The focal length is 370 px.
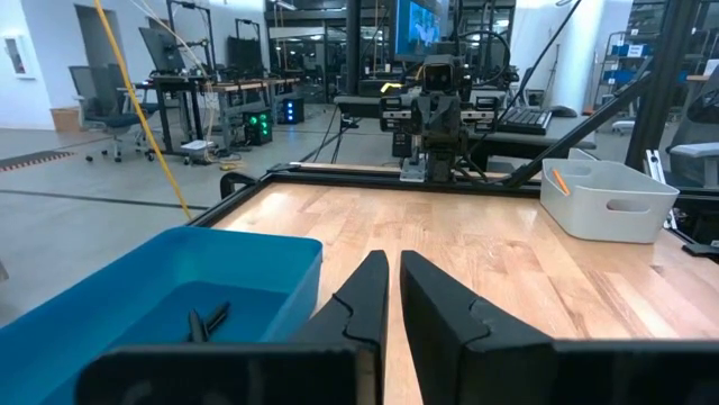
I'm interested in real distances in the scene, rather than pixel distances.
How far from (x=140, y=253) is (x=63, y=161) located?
17.018ft

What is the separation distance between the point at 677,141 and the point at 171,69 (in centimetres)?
435.2

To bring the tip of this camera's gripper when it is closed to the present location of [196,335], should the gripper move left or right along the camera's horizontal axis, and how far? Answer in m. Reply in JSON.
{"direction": "left", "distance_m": 0.161}

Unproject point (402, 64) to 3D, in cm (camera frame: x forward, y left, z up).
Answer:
(113.2, -12.6, 43.9)

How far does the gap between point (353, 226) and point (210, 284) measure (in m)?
0.24

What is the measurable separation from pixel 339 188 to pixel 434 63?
32.7cm

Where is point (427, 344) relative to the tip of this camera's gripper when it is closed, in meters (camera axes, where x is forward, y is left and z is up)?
(-0.032, -0.004, -0.011)

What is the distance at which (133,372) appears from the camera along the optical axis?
1.38 inches

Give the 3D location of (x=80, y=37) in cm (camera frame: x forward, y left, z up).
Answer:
(513.1, 402.5, 239.4)

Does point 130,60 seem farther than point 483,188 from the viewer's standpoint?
Yes

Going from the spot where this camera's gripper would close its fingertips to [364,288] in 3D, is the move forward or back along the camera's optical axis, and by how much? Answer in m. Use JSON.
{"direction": "back", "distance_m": 0.031}

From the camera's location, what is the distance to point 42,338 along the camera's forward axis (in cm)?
27.7

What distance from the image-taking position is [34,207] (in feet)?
9.70

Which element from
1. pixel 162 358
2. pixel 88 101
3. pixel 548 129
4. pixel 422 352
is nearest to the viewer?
pixel 162 358

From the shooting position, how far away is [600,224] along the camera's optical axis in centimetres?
52.9

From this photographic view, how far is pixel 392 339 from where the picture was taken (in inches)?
13.78

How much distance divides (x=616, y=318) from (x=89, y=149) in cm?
580.1

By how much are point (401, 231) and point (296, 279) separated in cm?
22.2

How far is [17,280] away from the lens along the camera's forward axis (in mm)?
1980

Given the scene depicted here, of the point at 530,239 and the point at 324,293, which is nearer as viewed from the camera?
the point at 324,293

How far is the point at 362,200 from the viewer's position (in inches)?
27.71

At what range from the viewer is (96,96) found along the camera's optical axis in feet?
13.50

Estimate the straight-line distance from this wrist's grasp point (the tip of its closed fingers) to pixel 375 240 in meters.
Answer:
0.44

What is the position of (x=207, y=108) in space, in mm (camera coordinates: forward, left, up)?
(4658, 1996, 1248)

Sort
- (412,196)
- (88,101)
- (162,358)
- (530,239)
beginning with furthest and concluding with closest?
(88,101) > (412,196) > (530,239) > (162,358)

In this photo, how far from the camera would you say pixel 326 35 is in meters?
5.40

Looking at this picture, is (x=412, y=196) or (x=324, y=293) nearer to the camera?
(x=324, y=293)
